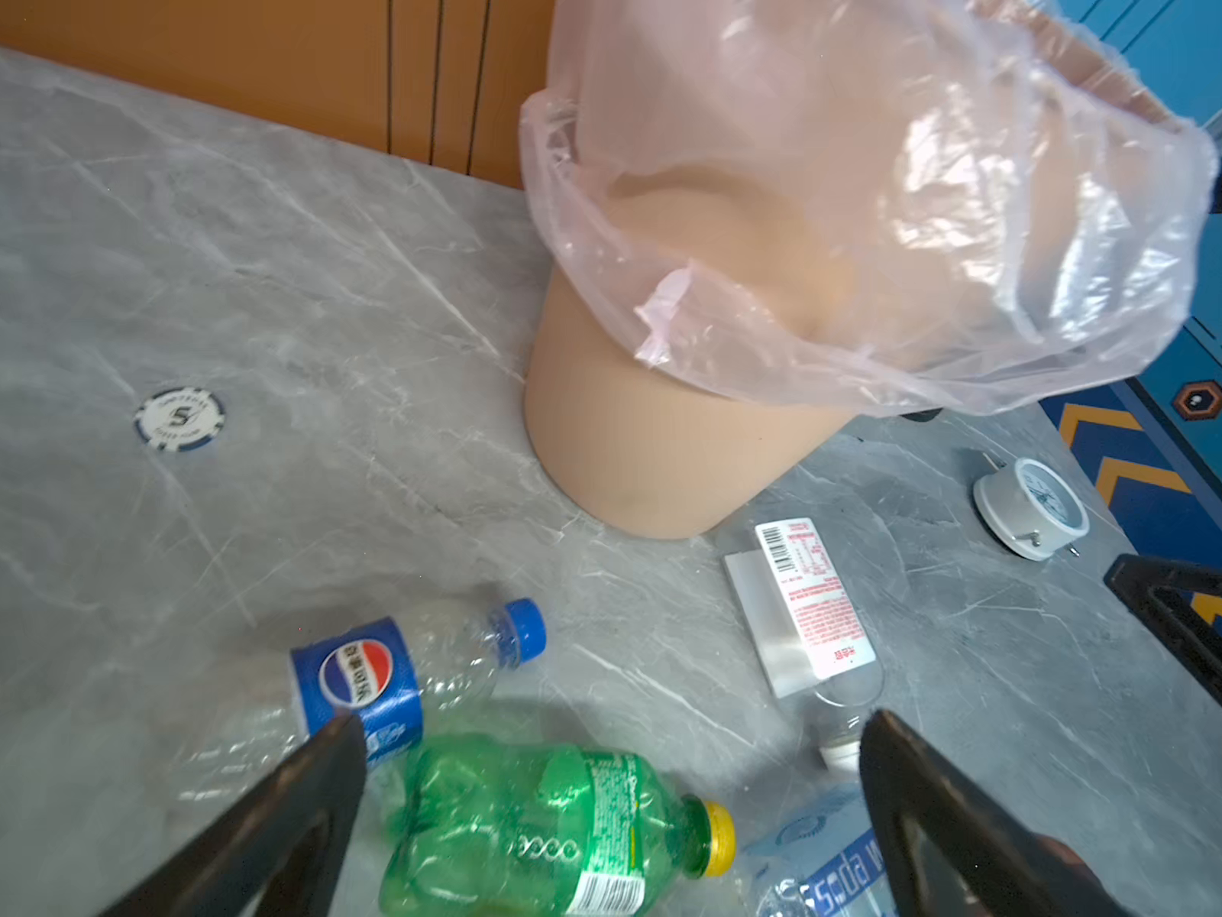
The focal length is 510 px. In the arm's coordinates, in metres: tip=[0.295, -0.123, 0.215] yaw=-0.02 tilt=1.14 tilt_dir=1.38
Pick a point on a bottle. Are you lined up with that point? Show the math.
Bottle: pixel (528, 829)
Where the gripper would land if lowered straight down: (483, 807)
Error right in the image ≈ 0.018 m
Error up in the image ≈ -0.007 m
Image right, in the arm's axes = (cos(yaw), sin(yaw)) = (cos(-0.02), sin(-0.02)) = (1.000, -0.020)
Image up, in the arm's axes = (-sin(yaw), cos(yaw)) = (0.020, 1.000)
Move = error right × image right + error up × image up = 0.018 × (1.000, -0.020) + (-0.007) × (0.020, 1.000) = (0.018, -0.007) m
Target = tip + move = (0.295, -0.123) + (0.018, -0.007) = (0.313, -0.130) m
Distance to move = √(0.018² + (-0.007)²) = 0.019 m
Lined up (within 0.02 m)? 0.019 < 0.02, so yes
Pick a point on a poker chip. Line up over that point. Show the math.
Poker chip: pixel (177, 418)
Where the gripper would land if lowered straight down: (483, 807)
Error right in the image ≈ -0.187 m
Error up in the image ≈ 0.174 m
Image right, in the arm's axes = (cos(yaw), sin(yaw)) = (cos(-0.02), sin(-0.02)) = (1.000, -0.020)
Image up, in the arm's axes = (-sin(yaw), cos(yaw)) = (0.020, 1.000)
Move = error right × image right + error up × image up = -0.187 × (1.000, -0.020) + 0.174 × (0.020, 1.000) = (-0.184, 0.178) m
Target = tip + move = (0.295, -0.123) + (-0.184, 0.178) = (0.111, 0.055) m
Distance to move = √((-0.184)² + 0.178²) = 0.256 m
Lined up before moving (within 0.02 m)? 0.256 ≥ 0.02, so no
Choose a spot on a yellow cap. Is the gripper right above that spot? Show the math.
Yellow cap: pixel (722, 826)
Where the gripper would land if lowered straight down: (483, 807)
Error right in the image ≈ 0.122 m
Error up in the image ≈ -0.004 m
Image right, in the arm's axes = (cos(yaw), sin(yaw)) = (cos(-0.02), sin(-0.02)) = (1.000, -0.020)
Image up, in the arm's axes = (-sin(yaw), cos(yaw)) = (0.020, 1.000)
Move = error right × image right + error up × image up = 0.122 × (1.000, -0.020) + (-0.004) × (0.020, 1.000) = (0.122, -0.006) m
Target = tip + move = (0.295, -0.123) + (0.122, -0.006) = (0.417, -0.129) m
Distance to move = √(0.122² + (-0.006)²) = 0.122 m
Lined up (within 0.02 m)? 0.122 ≥ 0.02, so no
